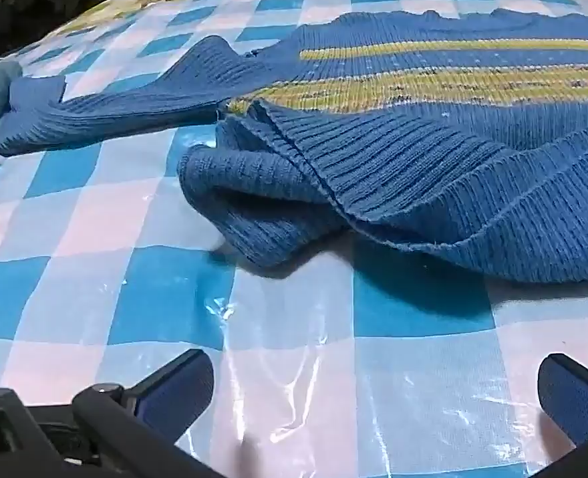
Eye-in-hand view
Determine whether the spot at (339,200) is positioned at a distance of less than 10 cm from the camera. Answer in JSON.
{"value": false}

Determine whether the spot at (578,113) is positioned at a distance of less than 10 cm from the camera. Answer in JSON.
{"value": false}

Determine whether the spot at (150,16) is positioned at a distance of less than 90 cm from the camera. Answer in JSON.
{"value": true}

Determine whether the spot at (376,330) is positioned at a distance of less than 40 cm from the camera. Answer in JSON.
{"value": true}

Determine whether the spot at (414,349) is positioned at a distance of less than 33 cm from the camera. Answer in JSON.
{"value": true}

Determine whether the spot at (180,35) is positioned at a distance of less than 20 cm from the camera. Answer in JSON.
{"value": false}

